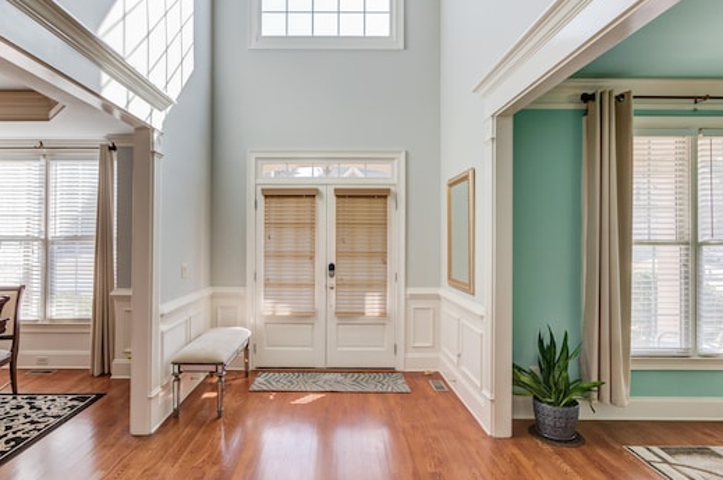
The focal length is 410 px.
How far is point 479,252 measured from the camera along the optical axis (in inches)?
135

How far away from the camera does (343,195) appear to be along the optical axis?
462 centimetres

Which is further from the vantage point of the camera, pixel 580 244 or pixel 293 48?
pixel 293 48

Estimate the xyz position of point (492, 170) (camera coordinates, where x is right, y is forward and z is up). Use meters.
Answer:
(0.97, 3.14, 0.52)

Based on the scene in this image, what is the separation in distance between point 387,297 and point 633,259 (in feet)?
7.51

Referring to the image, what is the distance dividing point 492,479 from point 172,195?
3.15 m

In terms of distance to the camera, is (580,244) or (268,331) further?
(268,331)

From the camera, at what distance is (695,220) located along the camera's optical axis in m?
3.62

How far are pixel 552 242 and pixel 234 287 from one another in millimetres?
3223

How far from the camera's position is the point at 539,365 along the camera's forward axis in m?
3.32

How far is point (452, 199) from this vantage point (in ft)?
13.8

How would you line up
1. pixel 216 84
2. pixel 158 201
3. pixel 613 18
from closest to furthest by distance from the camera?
pixel 613 18, pixel 158 201, pixel 216 84

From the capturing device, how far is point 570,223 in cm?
353

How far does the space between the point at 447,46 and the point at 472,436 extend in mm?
3740

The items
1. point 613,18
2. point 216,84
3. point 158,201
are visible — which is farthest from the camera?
point 216,84

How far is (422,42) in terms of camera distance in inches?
185

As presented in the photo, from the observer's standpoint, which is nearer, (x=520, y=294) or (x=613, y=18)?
(x=613, y=18)

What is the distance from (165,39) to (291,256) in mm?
2411

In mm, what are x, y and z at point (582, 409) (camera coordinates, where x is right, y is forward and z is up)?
(1784, 3486, -1376)

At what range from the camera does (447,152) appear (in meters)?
4.44

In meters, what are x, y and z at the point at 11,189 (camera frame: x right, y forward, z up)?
(-3.97, 4.45, 0.57)

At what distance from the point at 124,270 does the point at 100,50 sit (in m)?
2.63

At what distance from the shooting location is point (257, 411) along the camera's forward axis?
3.48 metres
